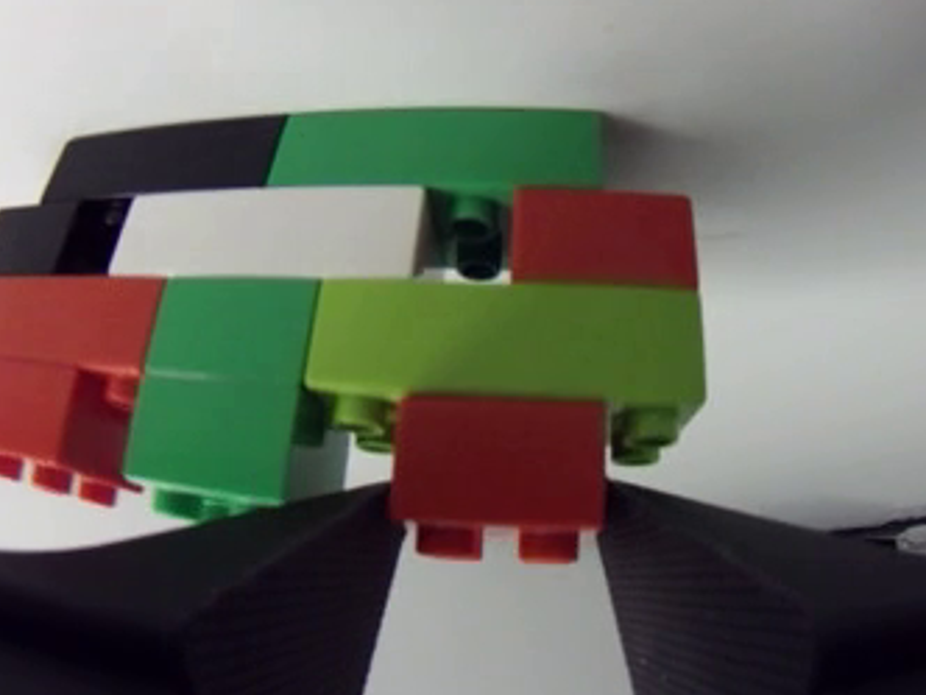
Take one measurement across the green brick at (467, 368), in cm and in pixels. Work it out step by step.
Real size: about 8.1 cm
Edges: (308, 362), (704, 377)
Size in the image = sqrt((704 - 308)^2 + (377 - 362)^2) = 396 px
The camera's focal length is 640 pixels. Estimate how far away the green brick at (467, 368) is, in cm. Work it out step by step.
Depth = focal length * real size / size in the image = 640 * 8.1 / 396 = 13.1 cm
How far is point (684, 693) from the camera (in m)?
0.087
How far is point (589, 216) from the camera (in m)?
0.132
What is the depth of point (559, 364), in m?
0.125
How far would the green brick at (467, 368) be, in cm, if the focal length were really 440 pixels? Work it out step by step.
Depth = focal length * real size / size in the image = 440 * 8.1 / 396 = 9.0 cm
